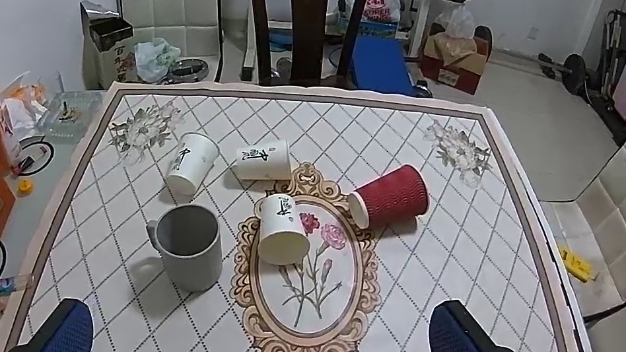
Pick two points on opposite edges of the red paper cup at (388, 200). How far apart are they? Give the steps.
True span ≈ 7.3 cm
Edge pixels: (381, 177), (395, 221)
Apparent span = sqrt((395 - 381)^2 + (221 - 177)^2) = 46 px
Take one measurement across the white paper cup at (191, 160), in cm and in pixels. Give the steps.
True span ≈ 11.1 cm
Edge pixels: (174, 193), (205, 135)
Apparent span = sqrt((205 - 174)^2 + (193 - 135)^2) = 66 px
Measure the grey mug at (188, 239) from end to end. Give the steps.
True span ≈ 12.1 cm
Edge pixels: (172, 208), (213, 285)
Apparent span = sqrt((213 - 172)^2 + (285 - 208)^2) = 87 px
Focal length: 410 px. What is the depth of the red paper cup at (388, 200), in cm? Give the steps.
Distance = focal length * true span / apparent span = 410 * 7.3 / 46 = 65.1 cm
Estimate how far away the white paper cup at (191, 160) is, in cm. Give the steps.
Distance = focal length * true span / apparent span = 410 * 11.1 / 66 = 69.0 cm
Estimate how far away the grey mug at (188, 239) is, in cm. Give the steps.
Distance = focal length * true span / apparent span = 410 * 12.1 / 87 = 57.0 cm
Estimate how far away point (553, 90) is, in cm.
240.6
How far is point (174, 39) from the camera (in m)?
1.559
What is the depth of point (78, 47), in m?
1.209
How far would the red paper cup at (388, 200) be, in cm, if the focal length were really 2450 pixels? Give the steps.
Distance = focal length * true span / apparent span = 2450 * 7.3 / 46 = 388.8 cm
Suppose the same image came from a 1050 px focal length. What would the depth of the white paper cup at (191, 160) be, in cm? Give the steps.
Distance = focal length * true span / apparent span = 1050 * 11.1 / 66 = 176.6 cm
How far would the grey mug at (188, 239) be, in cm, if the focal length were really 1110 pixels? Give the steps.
Distance = focal length * true span / apparent span = 1110 * 12.1 / 87 = 154.4 cm
